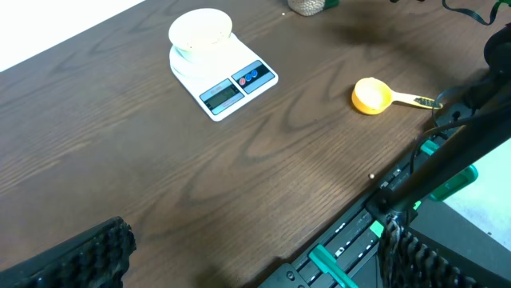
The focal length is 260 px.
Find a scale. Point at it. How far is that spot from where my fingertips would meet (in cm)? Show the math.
Where the fingertips would meet: pixel (255, 236), depth ≈ 9.5 cm
Scale: pixel (219, 69), depth ≈ 50.7 cm
Forward = object depth - fingertip depth = 50.7 - 9.5 = 41.2 cm
Right of the fingertips ≈ -7.4 cm
Down from the fingertips ≈ -18.0 cm
Total distance = sqrt(forward^2 + right^2 + down^2) = sqrt(41.2^2 + (-7.4)^2 + (-18.0)^2) = 45.6 cm
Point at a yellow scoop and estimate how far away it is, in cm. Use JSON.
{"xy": [373, 96], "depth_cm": 45.0}
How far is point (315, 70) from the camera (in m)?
0.517
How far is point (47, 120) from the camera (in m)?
0.518
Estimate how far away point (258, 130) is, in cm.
45.7
